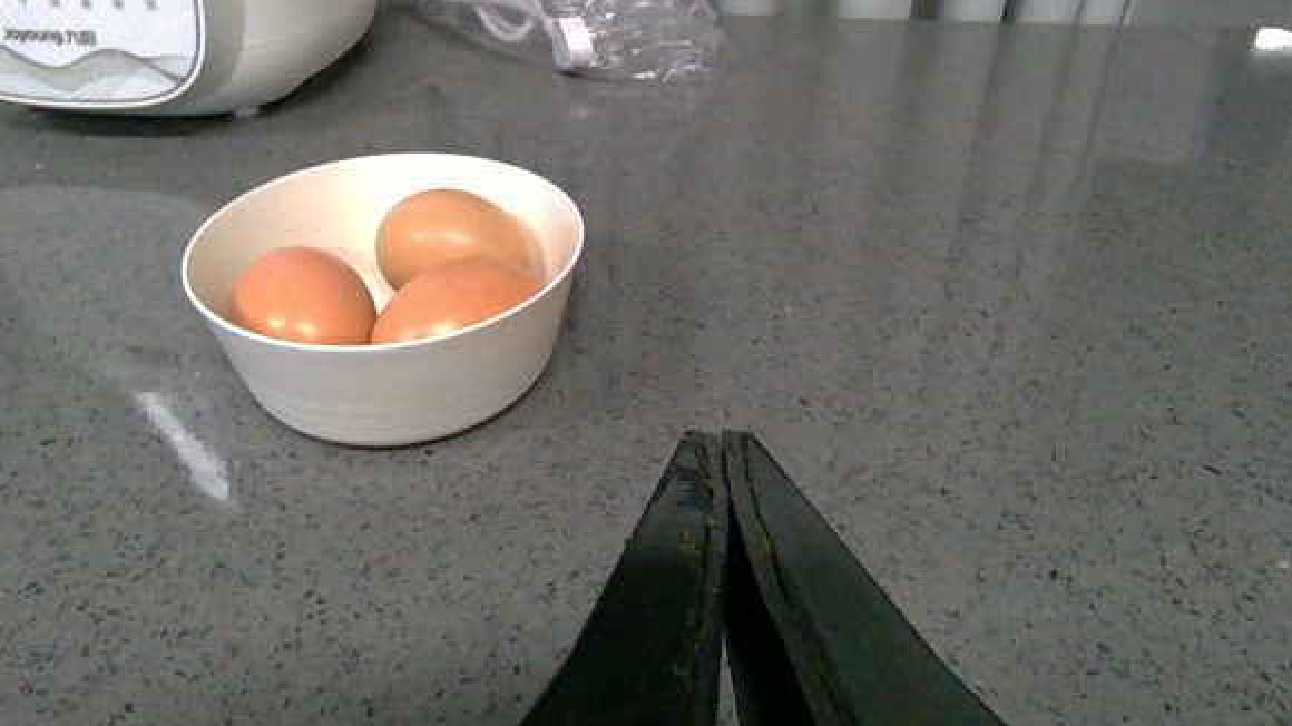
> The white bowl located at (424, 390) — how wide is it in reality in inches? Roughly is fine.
4
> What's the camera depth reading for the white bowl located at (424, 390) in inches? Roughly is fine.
9
